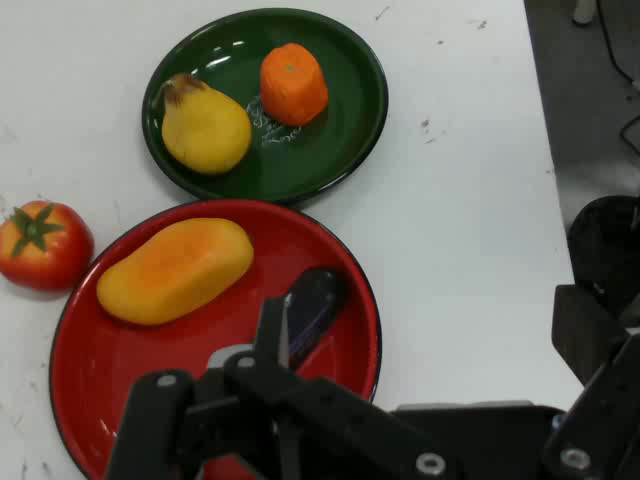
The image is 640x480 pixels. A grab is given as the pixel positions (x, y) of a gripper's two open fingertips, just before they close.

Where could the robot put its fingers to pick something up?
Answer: [[250, 98], [336, 85]]

